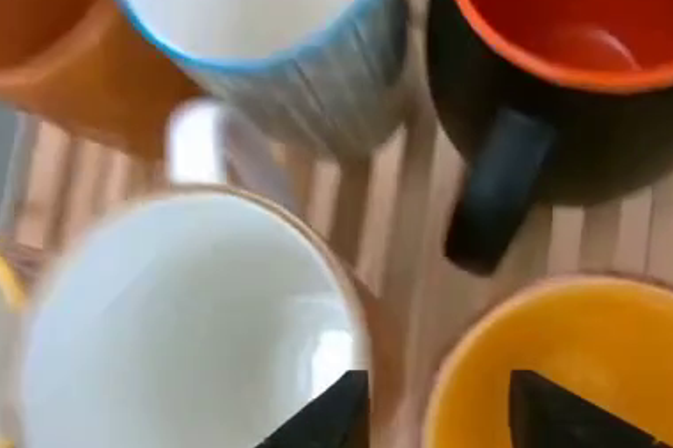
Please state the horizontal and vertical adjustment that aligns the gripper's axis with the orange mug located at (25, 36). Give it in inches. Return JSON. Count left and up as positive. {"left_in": 6.1, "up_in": 3.0}
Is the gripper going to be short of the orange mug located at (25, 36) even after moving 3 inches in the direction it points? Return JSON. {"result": true}
